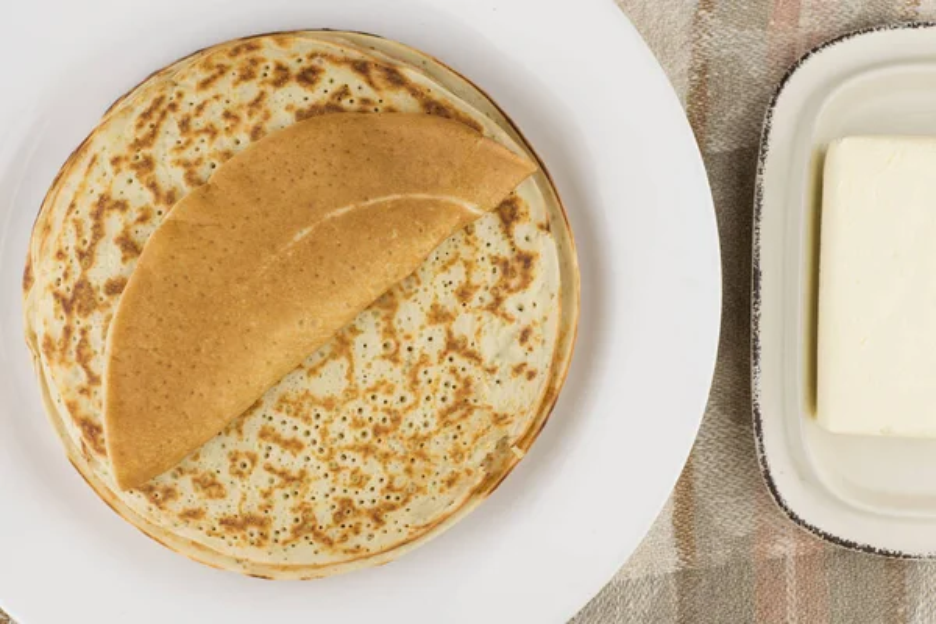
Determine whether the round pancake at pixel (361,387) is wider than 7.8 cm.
Yes
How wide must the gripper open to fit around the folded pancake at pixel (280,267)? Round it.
6 cm
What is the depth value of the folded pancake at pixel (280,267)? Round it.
41 cm
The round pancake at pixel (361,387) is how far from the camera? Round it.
43 cm
